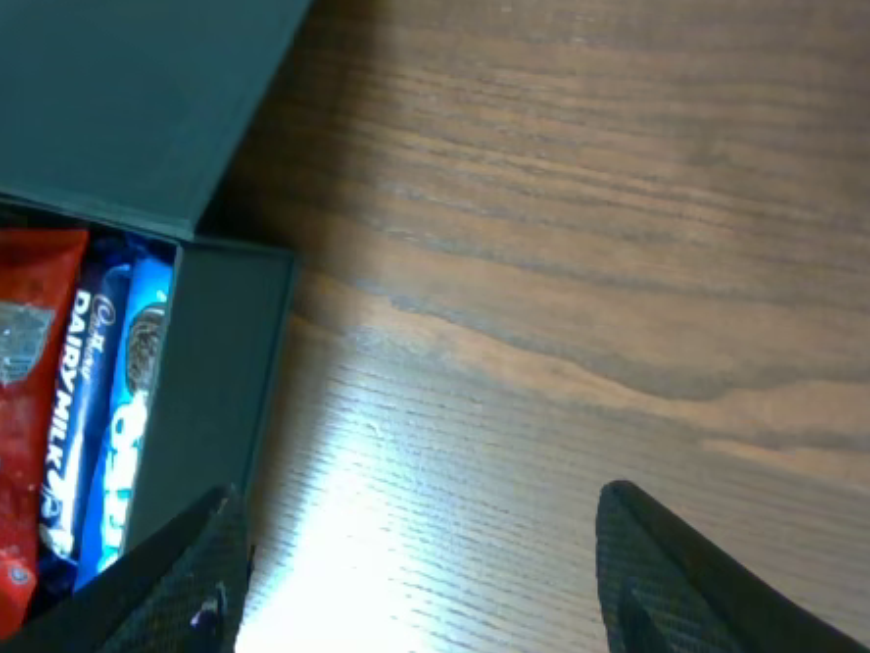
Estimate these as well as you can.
the lid @ (48, 75) camera distance: 21.6cm.
the blue packet @ (98, 304) long side: 14.6cm.
